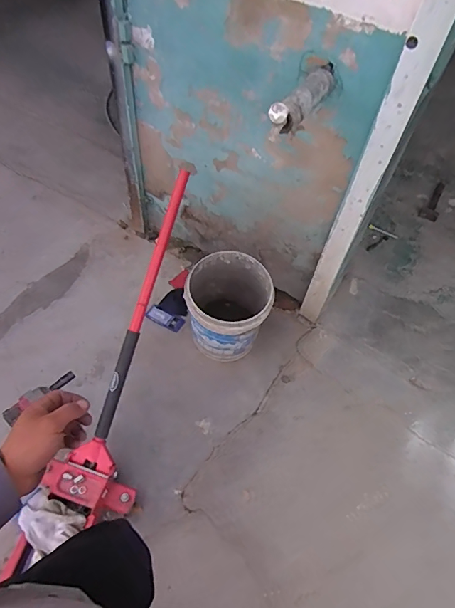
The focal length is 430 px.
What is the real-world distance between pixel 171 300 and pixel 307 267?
58.1 centimetres

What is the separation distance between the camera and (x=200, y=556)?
135.4 cm

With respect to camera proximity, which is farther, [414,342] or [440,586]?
[414,342]

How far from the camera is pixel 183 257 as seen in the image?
197.2 centimetres

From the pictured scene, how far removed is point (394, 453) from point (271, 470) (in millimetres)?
461

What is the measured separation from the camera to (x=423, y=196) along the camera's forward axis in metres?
2.310

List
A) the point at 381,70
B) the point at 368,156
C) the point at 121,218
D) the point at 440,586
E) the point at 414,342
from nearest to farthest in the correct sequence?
the point at 381,70
the point at 368,156
the point at 440,586
the point at 414,342
the point at 121,218

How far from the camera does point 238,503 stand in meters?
1.434

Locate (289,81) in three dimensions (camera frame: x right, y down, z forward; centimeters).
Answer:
(17.3, -61.7, 118.8)

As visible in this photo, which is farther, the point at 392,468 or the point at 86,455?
the point at 392,468

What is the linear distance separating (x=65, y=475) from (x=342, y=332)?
1132 mm

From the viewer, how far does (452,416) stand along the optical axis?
1.610m

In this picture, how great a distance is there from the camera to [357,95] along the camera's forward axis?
1.138m

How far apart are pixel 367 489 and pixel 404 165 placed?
5.952ft

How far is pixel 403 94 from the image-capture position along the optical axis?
40.43 inches

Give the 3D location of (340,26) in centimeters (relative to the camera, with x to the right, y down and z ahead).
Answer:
(27.3, -67.0, 103.4)

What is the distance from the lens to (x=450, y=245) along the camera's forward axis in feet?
6.901

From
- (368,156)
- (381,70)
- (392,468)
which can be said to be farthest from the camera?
(392,468)

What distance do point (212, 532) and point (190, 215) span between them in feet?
3.945

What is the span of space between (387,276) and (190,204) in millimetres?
941

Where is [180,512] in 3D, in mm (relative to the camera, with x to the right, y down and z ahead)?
(-155, 690, 1418)

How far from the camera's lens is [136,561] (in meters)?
0.881

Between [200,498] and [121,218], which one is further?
[121,218]
